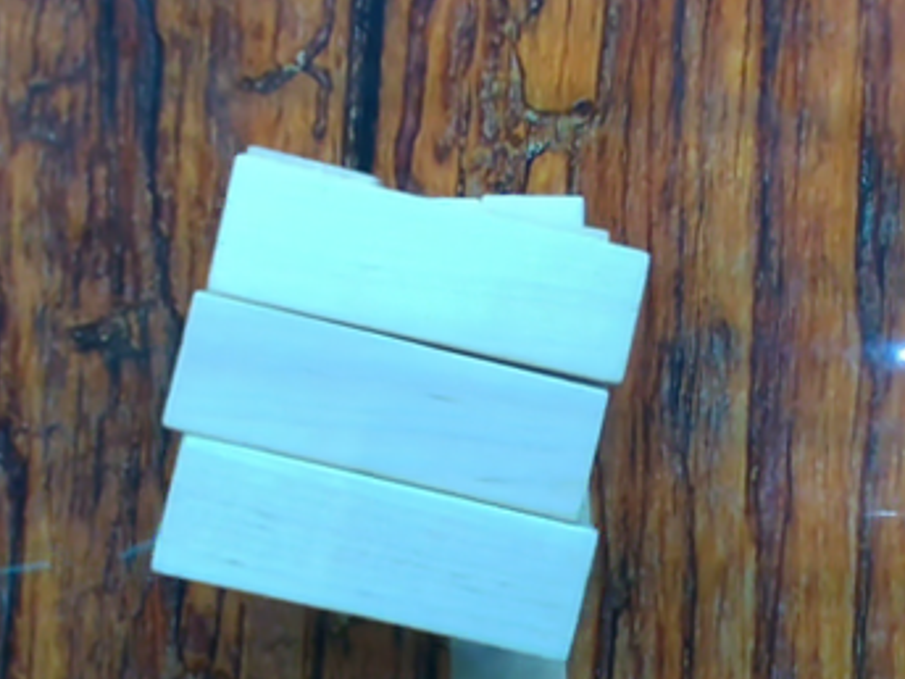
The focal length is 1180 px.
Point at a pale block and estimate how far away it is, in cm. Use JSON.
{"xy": [314, 535], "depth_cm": 21.1}
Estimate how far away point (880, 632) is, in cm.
30.9
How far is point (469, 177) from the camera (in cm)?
29.9
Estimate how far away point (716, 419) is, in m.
0.305
